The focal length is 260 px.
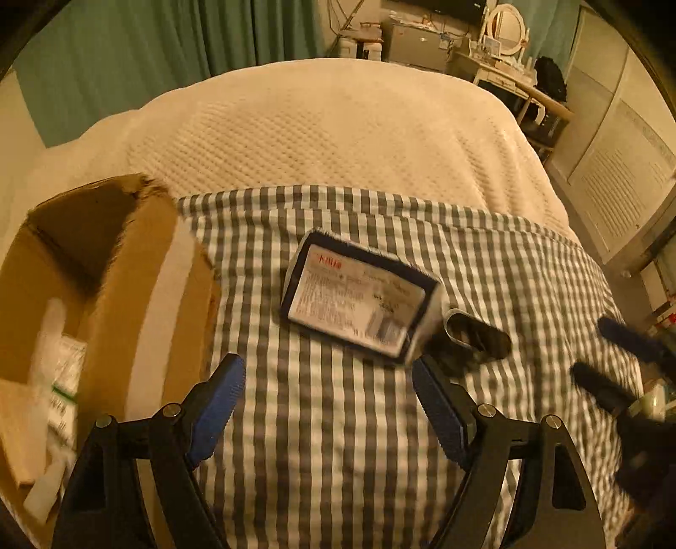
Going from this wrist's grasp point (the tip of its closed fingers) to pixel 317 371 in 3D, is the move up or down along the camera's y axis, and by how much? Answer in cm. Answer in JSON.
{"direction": "down", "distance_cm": 3.5}

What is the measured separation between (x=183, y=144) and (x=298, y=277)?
0.253 m

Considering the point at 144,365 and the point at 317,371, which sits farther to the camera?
the point at 317,371

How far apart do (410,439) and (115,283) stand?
22.3cm

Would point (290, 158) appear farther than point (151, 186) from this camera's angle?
Yes

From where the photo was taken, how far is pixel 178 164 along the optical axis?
0.259 metres

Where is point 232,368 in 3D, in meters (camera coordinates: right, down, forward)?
(-0.039, 0.033, 0.096)

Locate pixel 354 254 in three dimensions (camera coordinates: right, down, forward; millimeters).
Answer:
(17, -23, 187)

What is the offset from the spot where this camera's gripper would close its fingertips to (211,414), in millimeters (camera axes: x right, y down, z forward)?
(-39, 8, -57)

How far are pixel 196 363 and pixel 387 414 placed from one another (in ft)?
0.498

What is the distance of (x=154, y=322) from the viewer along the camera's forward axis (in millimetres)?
116

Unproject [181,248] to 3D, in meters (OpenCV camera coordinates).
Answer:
(-0.093, -0.024, 0.144)

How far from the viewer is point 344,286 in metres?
0.200

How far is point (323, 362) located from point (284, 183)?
184 mm

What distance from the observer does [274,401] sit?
19.1 cm

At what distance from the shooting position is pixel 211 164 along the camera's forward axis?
261 mm

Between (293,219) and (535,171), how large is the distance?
1.326 feet

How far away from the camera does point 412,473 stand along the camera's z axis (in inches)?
6.49

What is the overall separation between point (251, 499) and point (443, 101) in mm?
558

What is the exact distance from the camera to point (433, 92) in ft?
1.046

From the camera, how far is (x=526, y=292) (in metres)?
0.222

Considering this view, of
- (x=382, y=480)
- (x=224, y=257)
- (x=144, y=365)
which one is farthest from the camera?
(x=224, y=257)

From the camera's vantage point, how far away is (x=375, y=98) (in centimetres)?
29.4

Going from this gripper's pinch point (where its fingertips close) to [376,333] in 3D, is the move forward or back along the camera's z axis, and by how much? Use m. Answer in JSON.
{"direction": "forward", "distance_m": 0.072}

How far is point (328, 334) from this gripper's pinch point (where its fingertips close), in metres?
0.076

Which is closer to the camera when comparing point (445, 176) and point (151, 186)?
point (151, 186)

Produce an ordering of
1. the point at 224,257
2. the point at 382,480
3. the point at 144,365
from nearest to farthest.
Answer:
the point at 144,365
the point at 382,480
the point at 224,257
